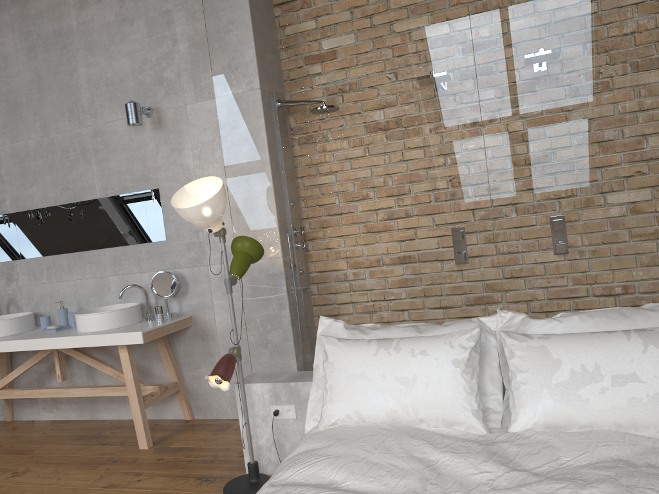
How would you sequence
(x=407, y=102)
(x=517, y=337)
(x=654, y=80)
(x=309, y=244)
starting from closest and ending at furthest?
(x=517, y=337) < (x=654, y=80) < (x=407, y=102) < (x=309, y=244)

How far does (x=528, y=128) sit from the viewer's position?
2669 millimetres

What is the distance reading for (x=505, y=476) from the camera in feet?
6.09

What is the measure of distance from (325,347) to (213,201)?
0.83m

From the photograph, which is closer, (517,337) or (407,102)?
(517,337)

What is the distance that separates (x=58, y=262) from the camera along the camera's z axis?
445 cm

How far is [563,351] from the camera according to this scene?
2.19m

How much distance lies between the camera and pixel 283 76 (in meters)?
3.05

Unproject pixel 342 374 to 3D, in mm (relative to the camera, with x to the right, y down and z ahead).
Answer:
(54, 545, 2446)

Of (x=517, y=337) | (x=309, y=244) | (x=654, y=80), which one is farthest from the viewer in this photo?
(x=309, y=244)

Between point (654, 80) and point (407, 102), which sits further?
point (407, 102)

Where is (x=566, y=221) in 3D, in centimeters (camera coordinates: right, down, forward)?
(110, -12, 265)

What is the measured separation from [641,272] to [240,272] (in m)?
1.89

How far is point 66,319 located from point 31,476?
3.88 ft

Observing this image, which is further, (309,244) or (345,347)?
(309,244)

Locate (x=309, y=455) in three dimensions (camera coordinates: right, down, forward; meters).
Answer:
(-0.08, 0.80, 2.20)

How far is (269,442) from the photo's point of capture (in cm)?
301

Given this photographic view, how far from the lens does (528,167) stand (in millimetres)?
2683

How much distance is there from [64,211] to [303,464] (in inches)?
124

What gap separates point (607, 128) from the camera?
256 cm

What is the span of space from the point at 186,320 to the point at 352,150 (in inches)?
73.2

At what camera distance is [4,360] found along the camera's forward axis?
4.61 meters

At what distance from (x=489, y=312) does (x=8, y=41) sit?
4138 millimetres
